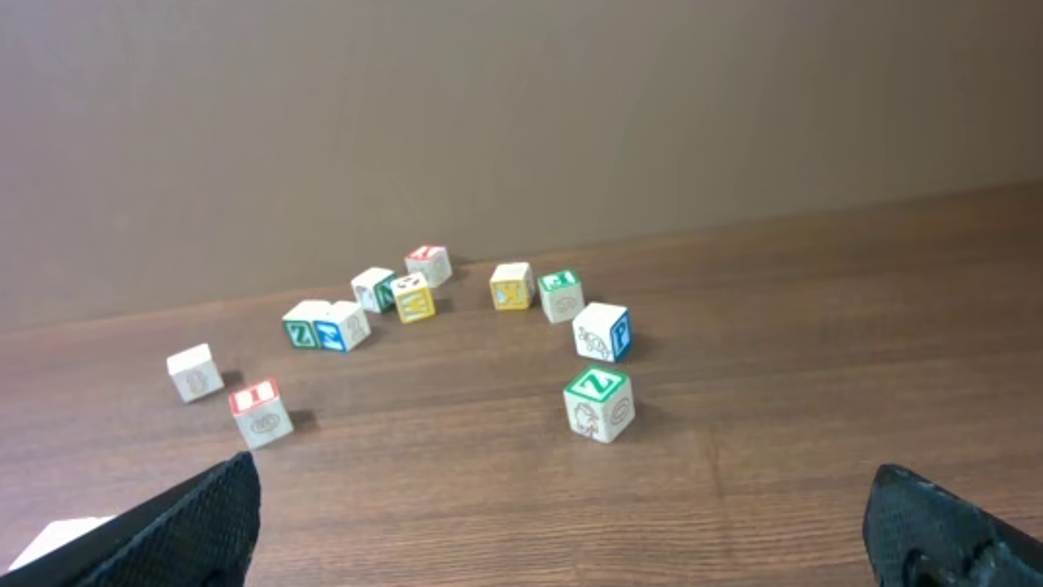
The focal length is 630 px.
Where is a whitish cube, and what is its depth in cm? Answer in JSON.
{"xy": [601, 323], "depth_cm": 44.2}
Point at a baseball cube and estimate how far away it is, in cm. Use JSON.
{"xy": [601, 391], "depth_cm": 37.0}
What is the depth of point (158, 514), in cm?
7.3
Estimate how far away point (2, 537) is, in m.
0.386
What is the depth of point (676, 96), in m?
0.574
